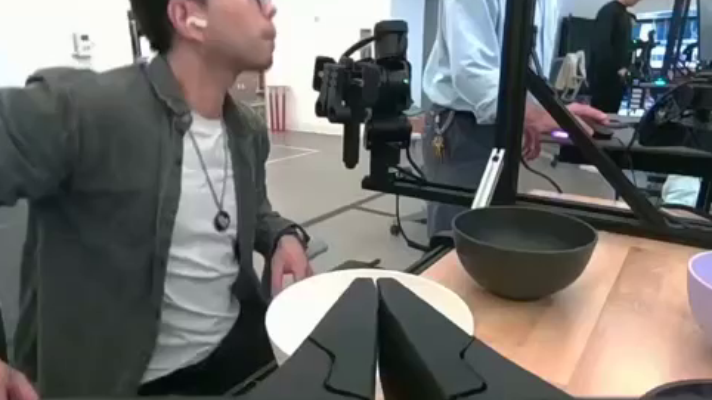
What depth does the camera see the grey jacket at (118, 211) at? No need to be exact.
It's roughly 550 millimeters from the lens.
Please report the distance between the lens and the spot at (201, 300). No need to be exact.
Maybe 636 millimeters.
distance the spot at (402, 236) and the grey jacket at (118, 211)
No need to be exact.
I get 2388 millimeters.
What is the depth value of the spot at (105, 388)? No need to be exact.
565 millimeters, roughly.
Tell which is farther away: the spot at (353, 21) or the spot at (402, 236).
My answer is the spot at (353, 21).
